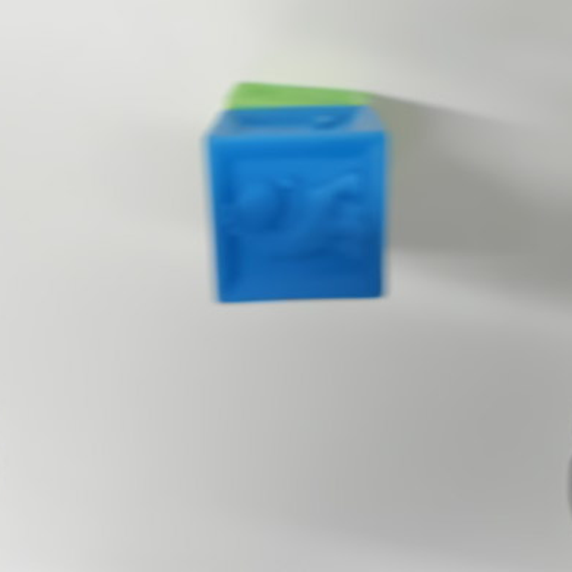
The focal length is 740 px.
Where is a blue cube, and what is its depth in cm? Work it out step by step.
Position in the image: (297, 173)
Opposite edges: (212, 205), (383, 200)
Apparent size = sqrt((383 - 212)**2 + (205 - 200)**2) = 171 px
True size ~ 5.1 cm
Depth = focal length * true size / apparent size = 740 * 5.1 / 171 = 22.1 cm
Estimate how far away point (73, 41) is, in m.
0.304
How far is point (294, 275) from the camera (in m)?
0.226
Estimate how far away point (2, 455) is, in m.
0.358
